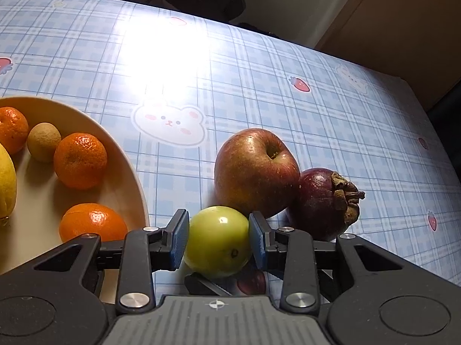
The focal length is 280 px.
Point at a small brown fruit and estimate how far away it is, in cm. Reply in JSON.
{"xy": [44, 142], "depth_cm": 16.6}
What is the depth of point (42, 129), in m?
0.168
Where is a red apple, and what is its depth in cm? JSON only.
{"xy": [255, 172], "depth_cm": 17.9}
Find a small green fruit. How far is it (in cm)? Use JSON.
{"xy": [218, 243], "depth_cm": 14.5}
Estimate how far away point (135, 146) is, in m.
0.220
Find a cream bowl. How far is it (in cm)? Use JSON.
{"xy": [127, 176], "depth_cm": 17.8}
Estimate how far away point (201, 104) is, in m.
0.268
